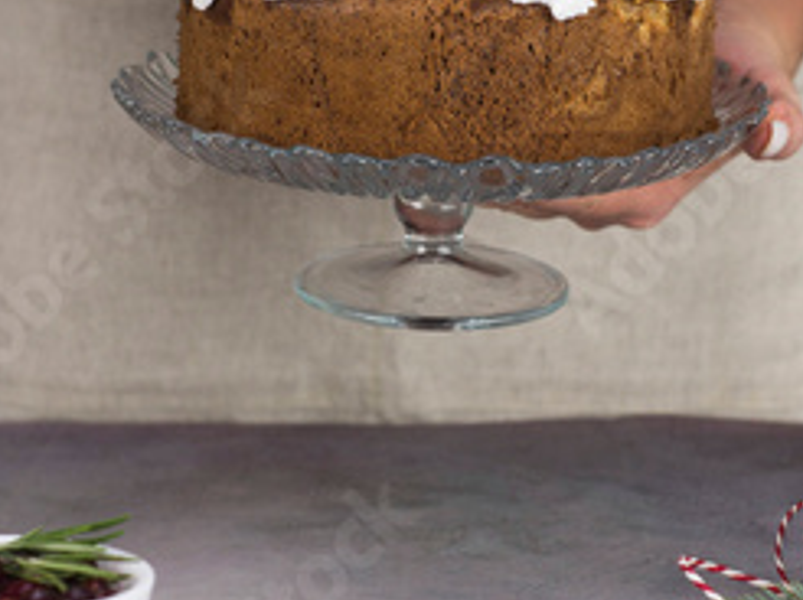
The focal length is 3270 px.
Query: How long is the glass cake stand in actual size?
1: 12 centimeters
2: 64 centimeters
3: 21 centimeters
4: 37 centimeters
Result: 3
